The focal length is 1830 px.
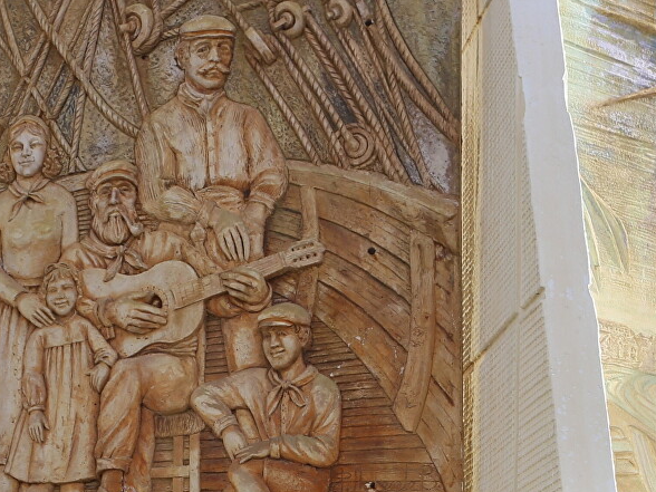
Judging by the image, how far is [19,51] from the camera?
808 cm

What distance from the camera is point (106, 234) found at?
7.73 m

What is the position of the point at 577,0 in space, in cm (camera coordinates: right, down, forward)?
(109, -107, 801)

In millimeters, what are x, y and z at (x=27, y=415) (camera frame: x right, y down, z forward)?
(-1246, 705, 7656)

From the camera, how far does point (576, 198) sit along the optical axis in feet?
21.4

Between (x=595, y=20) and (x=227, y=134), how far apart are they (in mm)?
1720

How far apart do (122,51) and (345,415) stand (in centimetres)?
188

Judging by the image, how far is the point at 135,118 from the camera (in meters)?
7.83

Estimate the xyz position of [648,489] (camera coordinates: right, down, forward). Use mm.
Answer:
(1358, 1029, 7681)

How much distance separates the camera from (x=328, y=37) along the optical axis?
771 cm

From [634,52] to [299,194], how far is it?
5.63ft

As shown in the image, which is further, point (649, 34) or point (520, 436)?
point (649, 34)

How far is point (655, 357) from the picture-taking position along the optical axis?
7.82 meters

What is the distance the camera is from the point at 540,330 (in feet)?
20.9

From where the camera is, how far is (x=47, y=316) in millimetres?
7718

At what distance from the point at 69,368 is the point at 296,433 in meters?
1.03

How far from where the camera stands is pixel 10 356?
25.4ft

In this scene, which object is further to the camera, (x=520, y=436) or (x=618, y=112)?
(x=618, y=112)

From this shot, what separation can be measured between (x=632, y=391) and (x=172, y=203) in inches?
82.3

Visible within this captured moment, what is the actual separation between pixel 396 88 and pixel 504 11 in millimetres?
666
